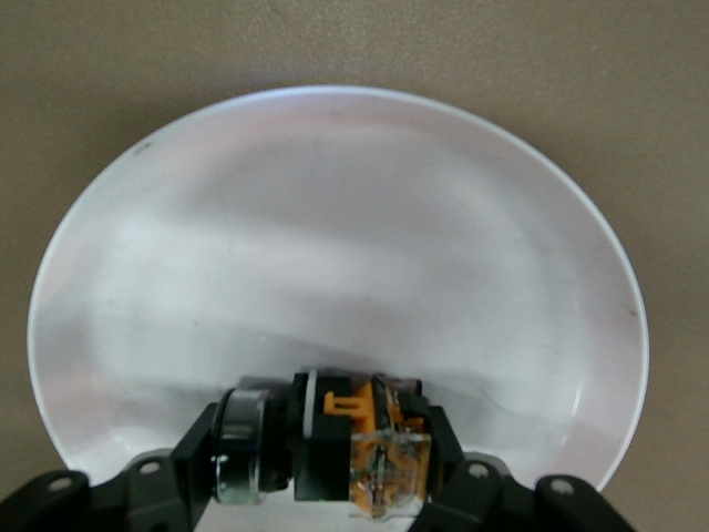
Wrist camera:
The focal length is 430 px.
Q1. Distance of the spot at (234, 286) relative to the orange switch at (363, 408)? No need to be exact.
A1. About 6 centimeters.

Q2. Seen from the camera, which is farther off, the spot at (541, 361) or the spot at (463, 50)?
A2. The spot at (541, 361).

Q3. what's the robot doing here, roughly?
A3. Looks like picking or placing a small part

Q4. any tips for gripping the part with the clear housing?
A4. Squeeze it gently and keep hard pressure off the clear plastic, which could crack.

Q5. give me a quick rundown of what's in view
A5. A shallow, whitish round dish sits on a plain tan surface. Black gripper fingers come in from the bottom edge, with a black component that has an orange and clear plastic section between them. The rest of the dish looks empty apart from a few faint marks.

